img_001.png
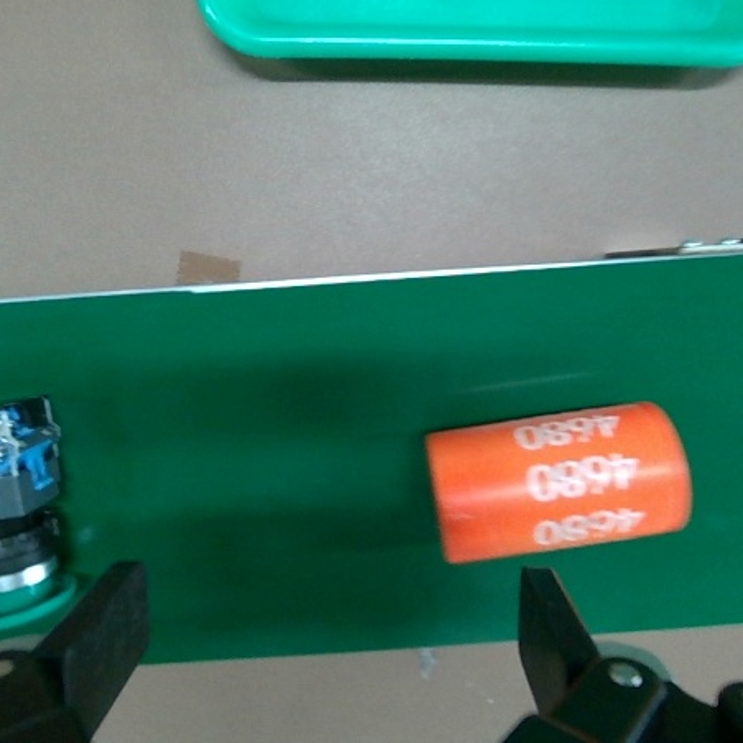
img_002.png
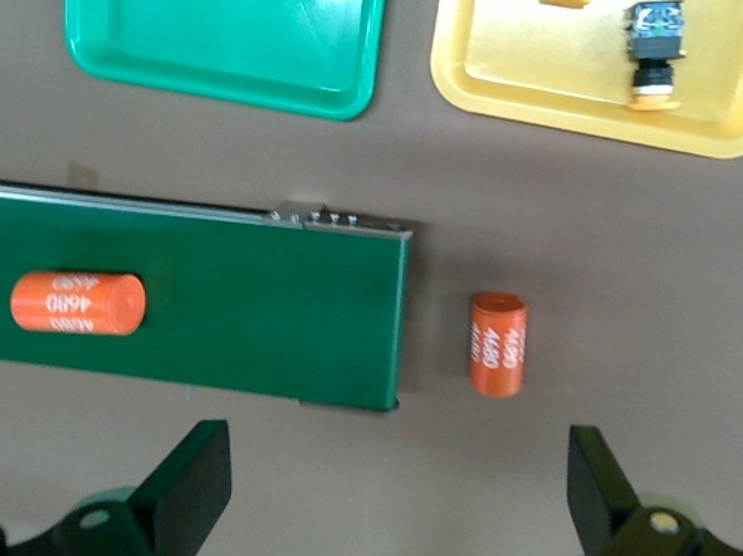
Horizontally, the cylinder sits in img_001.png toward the right.
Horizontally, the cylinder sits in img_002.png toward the left.
